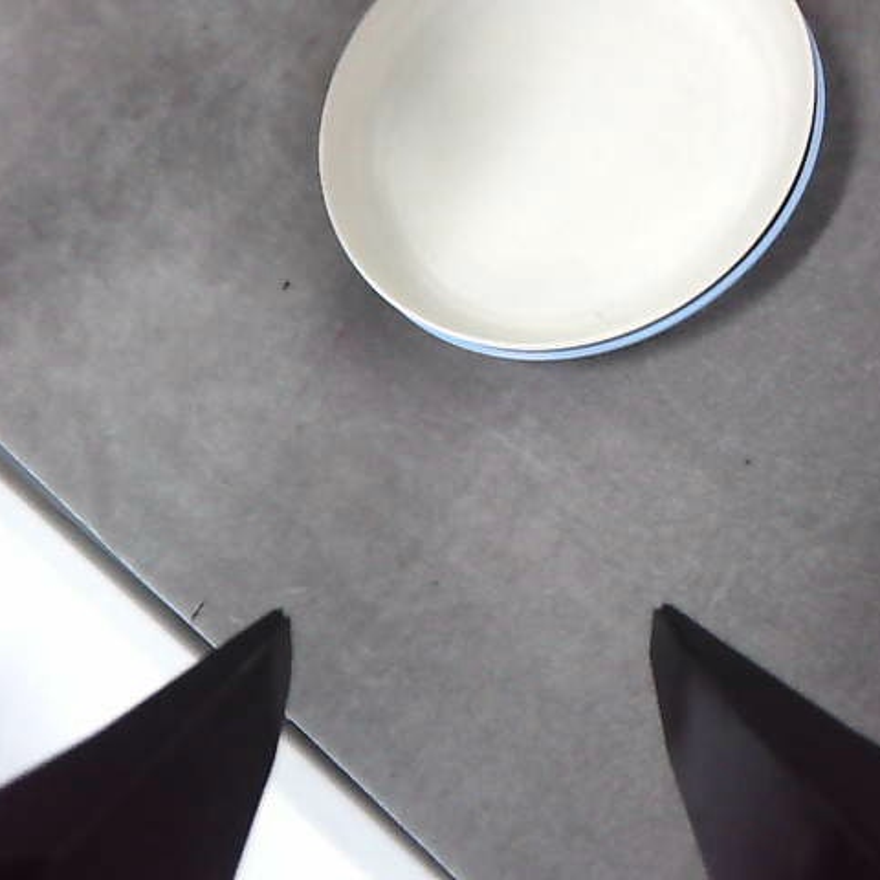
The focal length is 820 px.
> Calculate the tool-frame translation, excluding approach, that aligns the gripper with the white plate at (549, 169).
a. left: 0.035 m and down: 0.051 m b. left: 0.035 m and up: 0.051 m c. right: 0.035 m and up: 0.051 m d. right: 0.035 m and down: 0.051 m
c
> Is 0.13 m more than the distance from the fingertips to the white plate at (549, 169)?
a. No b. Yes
a
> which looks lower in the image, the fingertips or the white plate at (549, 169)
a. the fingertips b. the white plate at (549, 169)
a
